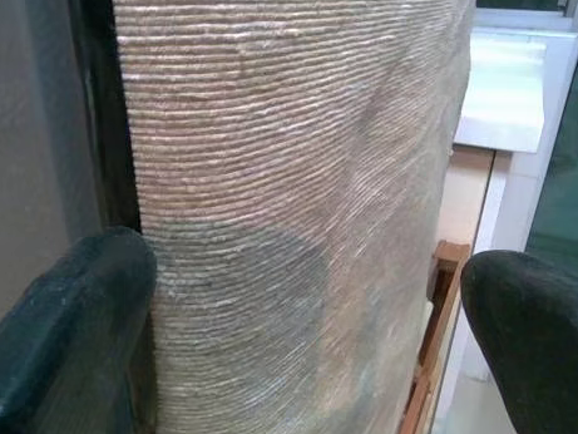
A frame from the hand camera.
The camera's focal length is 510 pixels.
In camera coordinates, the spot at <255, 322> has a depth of 5 inches.
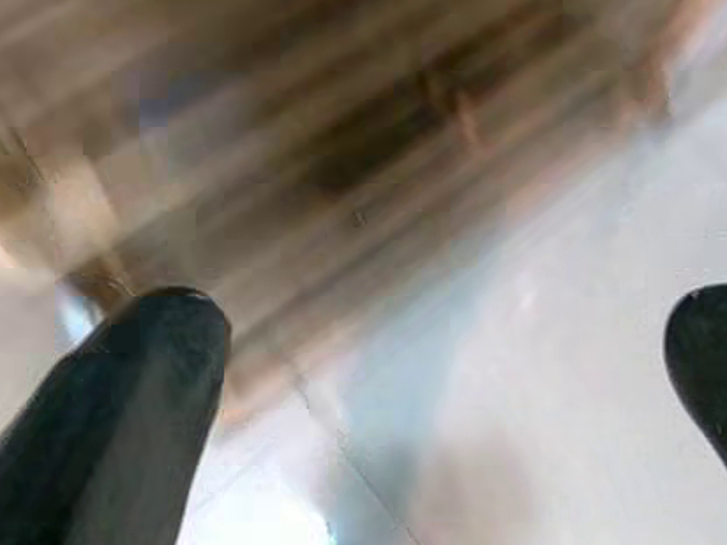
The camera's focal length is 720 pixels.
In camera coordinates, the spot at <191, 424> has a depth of 3 inches.
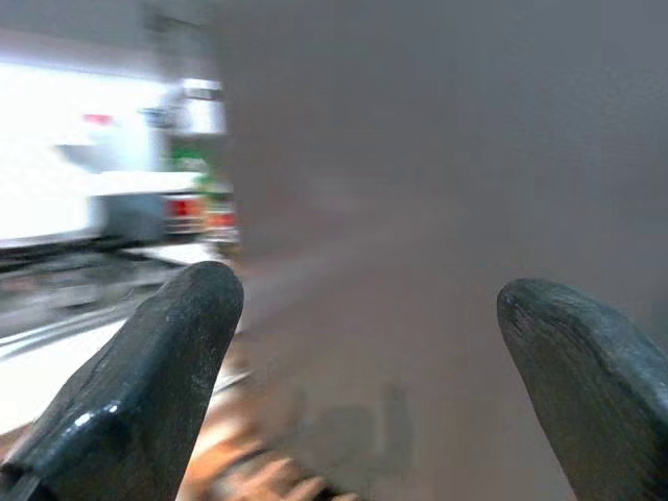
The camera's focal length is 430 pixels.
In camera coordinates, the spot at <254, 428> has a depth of 19 inches.
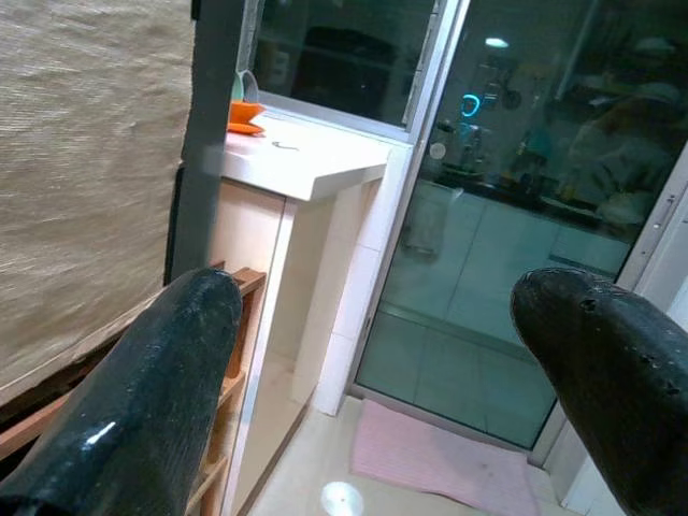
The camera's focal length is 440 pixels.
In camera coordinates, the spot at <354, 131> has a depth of 44 inches.
